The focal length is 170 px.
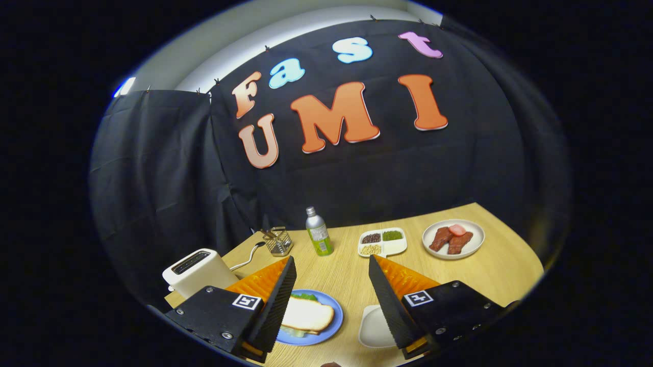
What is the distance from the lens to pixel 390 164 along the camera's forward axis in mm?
672

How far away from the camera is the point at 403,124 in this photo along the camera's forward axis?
0.594m

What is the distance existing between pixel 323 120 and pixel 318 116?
35 millimetres

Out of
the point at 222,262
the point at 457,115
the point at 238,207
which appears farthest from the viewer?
the point at 238,207

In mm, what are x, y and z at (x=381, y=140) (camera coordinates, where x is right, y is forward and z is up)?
(212, 649, 238)

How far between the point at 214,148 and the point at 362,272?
1279 mm

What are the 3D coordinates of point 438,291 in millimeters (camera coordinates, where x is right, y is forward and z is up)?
(61, 62, -66)

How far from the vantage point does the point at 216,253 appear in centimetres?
36.6

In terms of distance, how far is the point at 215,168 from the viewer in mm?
988

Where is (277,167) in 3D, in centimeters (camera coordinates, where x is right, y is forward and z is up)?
(-29.9, 89.1, 14.5)

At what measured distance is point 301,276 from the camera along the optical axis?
1.479 ft

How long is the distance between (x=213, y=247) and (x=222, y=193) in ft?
1.435

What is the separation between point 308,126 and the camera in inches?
28.88

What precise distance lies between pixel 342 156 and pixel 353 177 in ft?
0.391

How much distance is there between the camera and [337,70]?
0.585 meters

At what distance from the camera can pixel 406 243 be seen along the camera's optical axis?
0.468m

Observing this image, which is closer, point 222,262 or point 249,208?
point 222,262

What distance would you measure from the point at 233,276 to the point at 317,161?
65.4cm

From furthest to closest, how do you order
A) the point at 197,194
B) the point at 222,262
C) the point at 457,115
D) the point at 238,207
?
the point at 238,207 > the point at 197,194 > the point at 457,115 > the point at 222,262

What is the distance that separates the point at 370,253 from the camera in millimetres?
479

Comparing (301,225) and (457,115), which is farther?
(301,225)

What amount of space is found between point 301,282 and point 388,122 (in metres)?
0.738

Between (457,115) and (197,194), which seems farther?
(197,194)
